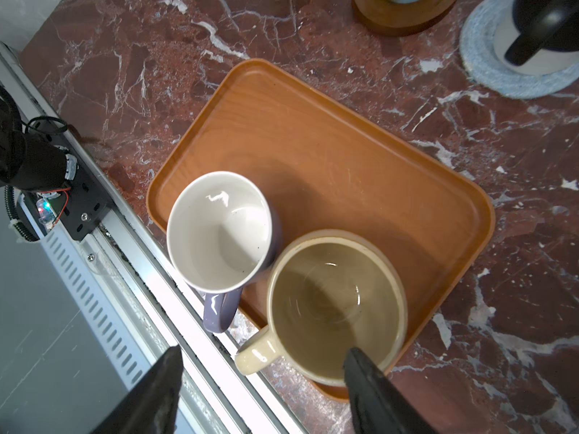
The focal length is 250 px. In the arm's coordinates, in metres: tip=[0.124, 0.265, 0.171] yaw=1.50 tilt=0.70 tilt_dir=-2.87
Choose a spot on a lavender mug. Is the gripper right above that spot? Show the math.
Lavender mug: at (224, 229)
Spot straight below the gripper: (291, 314)
Gap right in the picture ≈ -0.079 m
Gap up in the picture ≈ 0.072 m
Picture right, in the arm's axes = (cos(yaw), sin(yaw)) = (cos(1.50), sin(1.50)) = (0.071, 0.997)
Picture up, in the arm's axes = (-sin(yaw), cos(yaw)) = (-0.997, 0.071)
Move = gap right × picture right + gap up × picture up = -0.079 × (0.071, 0.997) + 0.072 × (-0.997, 0.071) = (-0.077, -0.074) m
Target = tip + move = (0.124, 0.265) + (-0.077, -0.074) = (0.047, 0.191) m
Length of the move = √((-0.077)² + (-0.074)²) = 0.107 m
Lined up (within 0.02 m)? 0.107 ≥ 0.02, so no
